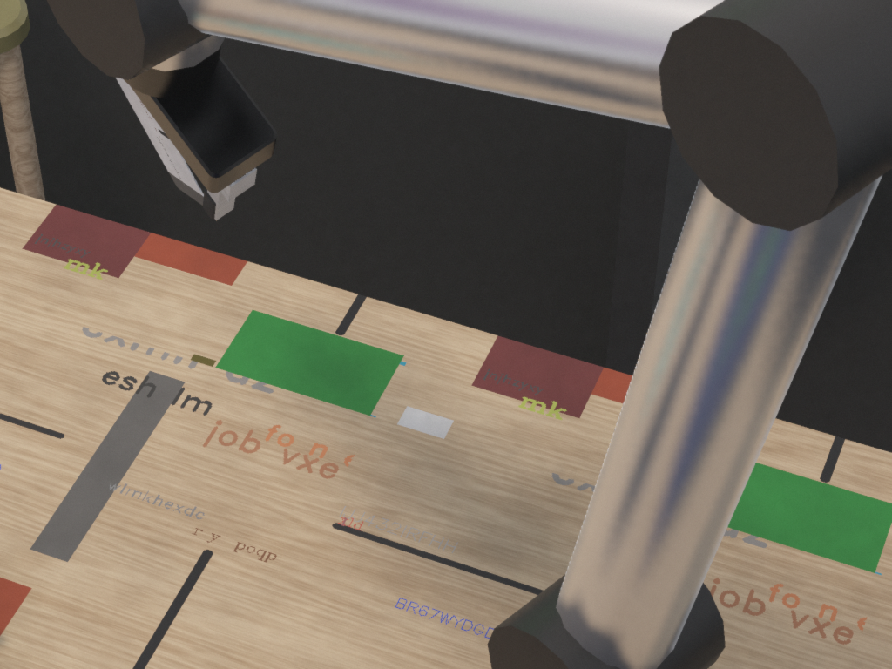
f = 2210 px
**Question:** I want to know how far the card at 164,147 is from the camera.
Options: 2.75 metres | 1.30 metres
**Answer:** 1.30 metres

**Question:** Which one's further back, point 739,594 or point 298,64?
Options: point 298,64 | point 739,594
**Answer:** point 298,64

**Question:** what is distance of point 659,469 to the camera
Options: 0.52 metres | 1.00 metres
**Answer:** 1.00 metres

